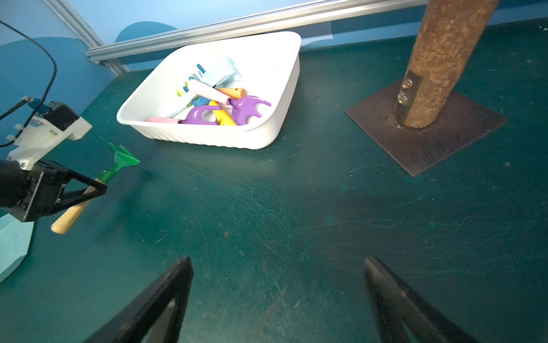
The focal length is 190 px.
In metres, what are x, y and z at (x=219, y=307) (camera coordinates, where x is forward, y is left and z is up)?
(0.225, 0.063, -0.156)

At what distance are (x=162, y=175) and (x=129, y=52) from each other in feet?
1.569

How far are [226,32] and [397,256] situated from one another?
1.804ft

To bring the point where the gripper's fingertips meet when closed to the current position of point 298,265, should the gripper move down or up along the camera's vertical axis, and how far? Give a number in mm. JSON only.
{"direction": "down", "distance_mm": 61}

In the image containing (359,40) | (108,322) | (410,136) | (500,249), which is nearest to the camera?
(108,322)

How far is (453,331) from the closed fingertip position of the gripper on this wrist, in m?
0.065

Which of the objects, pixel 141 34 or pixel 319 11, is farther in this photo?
pixel 141 34

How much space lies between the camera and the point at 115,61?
27.02 inches

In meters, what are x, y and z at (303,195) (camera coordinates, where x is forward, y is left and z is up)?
(0.275, -0.044, -0.042)

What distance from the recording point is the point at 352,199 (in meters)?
0.255

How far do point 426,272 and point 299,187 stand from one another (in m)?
0.162

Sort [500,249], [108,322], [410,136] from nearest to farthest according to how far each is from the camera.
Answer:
[108,322] → [500,249] → [410,136]

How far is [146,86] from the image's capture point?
1.439 ft

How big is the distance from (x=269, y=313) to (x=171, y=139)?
0.331m

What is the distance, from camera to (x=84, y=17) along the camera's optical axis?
0.600 m

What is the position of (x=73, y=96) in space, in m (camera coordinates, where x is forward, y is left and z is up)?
(0.617, 0.643, 0.201)

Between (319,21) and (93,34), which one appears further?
(93,34)

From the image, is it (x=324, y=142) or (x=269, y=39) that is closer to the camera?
(x=324, y=142)

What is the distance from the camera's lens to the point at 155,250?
0.285 m

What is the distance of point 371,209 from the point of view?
0.792ft

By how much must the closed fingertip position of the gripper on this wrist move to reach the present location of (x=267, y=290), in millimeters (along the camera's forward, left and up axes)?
(127, 7, -86)

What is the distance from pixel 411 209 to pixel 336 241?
3.73 inches

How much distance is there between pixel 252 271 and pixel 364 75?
378 millimetres

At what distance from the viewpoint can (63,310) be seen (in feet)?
0.889

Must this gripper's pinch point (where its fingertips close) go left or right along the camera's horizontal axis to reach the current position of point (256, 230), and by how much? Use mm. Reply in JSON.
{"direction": "left", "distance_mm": 24}

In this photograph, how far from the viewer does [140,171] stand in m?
0.393

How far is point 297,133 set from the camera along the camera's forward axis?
34.2 cm
